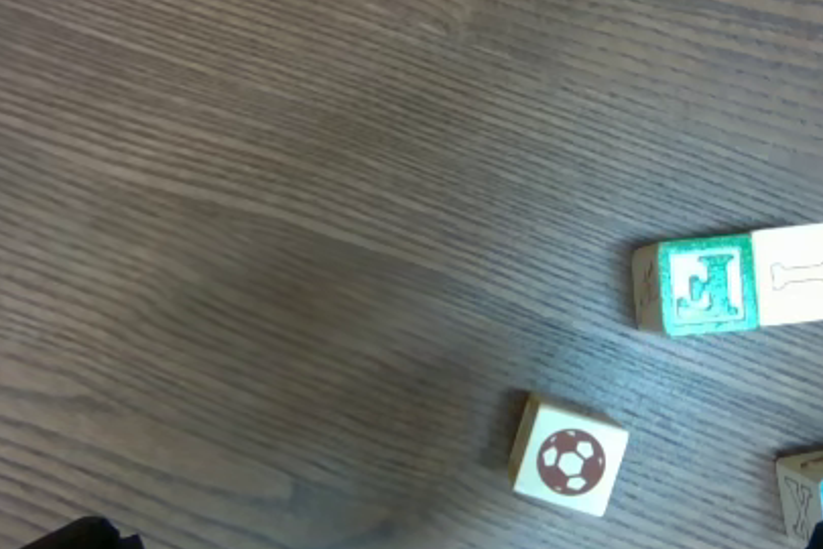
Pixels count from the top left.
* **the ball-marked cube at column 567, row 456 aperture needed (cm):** 3
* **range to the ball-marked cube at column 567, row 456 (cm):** 21
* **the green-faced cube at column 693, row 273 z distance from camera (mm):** 208
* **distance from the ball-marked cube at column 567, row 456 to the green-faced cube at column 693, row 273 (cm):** 7
